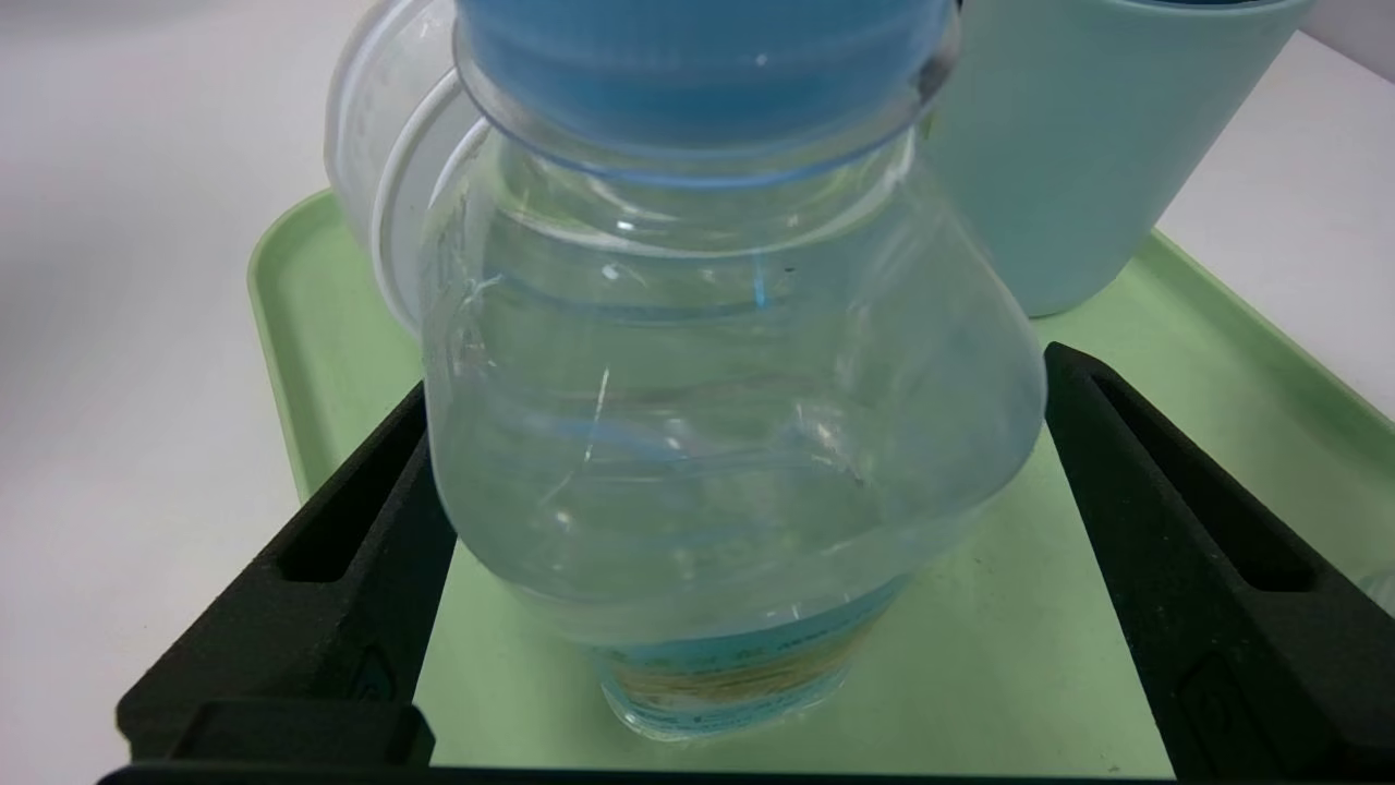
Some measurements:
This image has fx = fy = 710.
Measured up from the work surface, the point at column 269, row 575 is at 0.111 meters.
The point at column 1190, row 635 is 0.102 meters above the work surface.
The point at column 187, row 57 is 0.000 meters above the work surface.
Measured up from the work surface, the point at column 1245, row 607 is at 0.112 meters.
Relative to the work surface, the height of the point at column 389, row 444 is 0.102 meters.
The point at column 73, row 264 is 0.000 meters above the work surface.
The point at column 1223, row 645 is 0.107 meters above the work surface.
